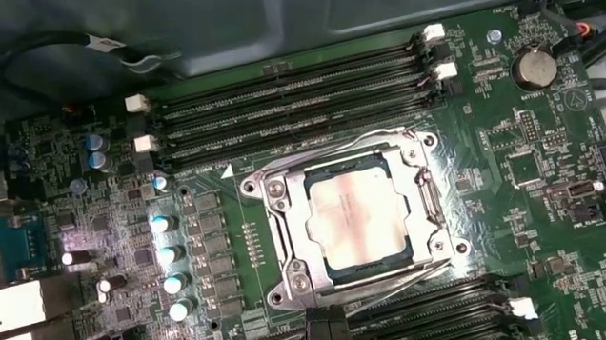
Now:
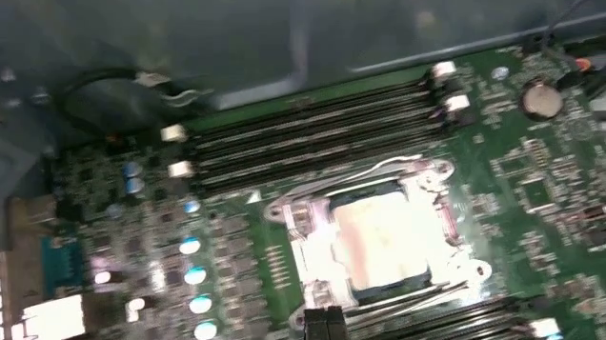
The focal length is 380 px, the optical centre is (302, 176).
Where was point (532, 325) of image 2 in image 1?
[509, 303]
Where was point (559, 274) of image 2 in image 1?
[540, 251]
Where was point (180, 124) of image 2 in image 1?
[143, 93]
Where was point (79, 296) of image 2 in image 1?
[37, 282]
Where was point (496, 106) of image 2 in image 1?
[488, 73]
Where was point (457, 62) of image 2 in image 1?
[449, 24]
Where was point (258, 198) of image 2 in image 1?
[232, 173]
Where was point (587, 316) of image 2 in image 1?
[566, 292]
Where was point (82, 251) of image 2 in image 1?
[45, 230]
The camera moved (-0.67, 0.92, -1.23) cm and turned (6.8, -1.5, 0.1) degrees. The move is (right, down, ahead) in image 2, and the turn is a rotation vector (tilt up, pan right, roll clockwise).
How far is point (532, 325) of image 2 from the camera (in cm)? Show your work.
In image 1: (509, 303)
Lens distortion: small
Corrected for the turn = (509, 303) rotated by (-6.8, 1.5, -0.1) degrees = (533, 357)
Shift in y = 357 − 325 = 32 px
Pixels from centre = 357 − 176 = 181 px
Depth = (focal length × move down − pixels from centre × move ahead) / shift = (380 × 0.92 − 181 × (-1.23)) / 32 = (349.6 − (-222.63)) / 32 = 572.23 / 32 = 17.9 cm
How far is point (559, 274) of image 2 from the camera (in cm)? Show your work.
In image 1: (540, 251)
Lens distortion: small
Corrected for the turn = (540, 251) rotated by (-6.8, 1.5, -0.1) degrees = (562, 301)
Shift in y = 301 − 274 = 27 px
Pixels from centre = 301 − 176 = 125 px
Depth = (focal length × move down − pixels from centre × move ahead) / shift = (380 × 0.92 − 125 × (-1.23)) / 27 = (349.6 − (-153.75)) / 27 = 503.35 / 27 = 18.6 cm
